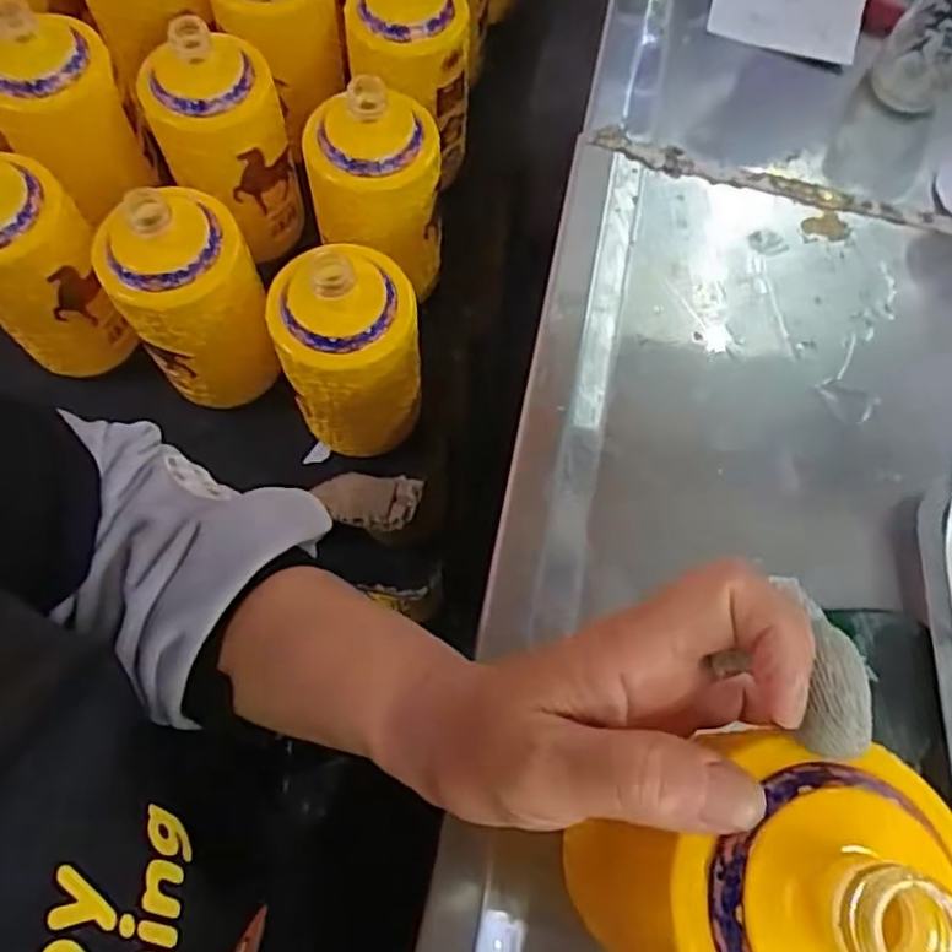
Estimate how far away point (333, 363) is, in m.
0.475
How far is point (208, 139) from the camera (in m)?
0.527
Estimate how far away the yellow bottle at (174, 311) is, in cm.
51.7
